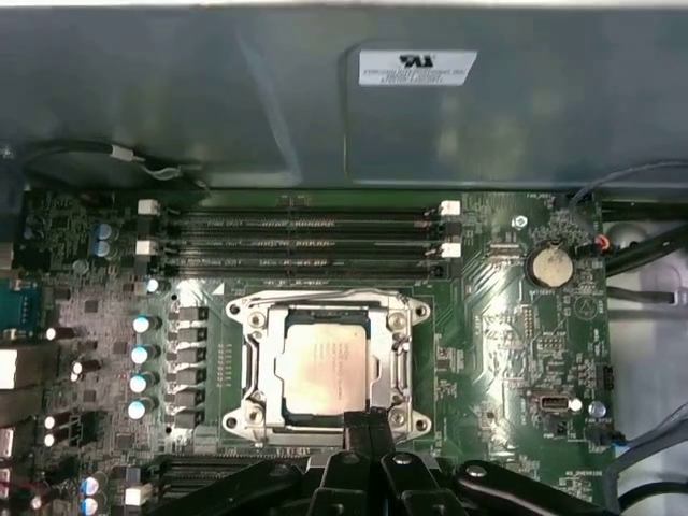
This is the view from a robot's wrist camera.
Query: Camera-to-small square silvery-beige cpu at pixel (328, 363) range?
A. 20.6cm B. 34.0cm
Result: A.
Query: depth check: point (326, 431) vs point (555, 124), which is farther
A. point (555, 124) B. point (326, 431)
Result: B.
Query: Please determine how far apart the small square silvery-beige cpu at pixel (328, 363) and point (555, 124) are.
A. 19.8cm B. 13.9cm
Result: B.
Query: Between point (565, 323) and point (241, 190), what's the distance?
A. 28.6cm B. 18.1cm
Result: B.
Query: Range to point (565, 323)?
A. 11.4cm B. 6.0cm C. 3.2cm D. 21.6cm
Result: D.
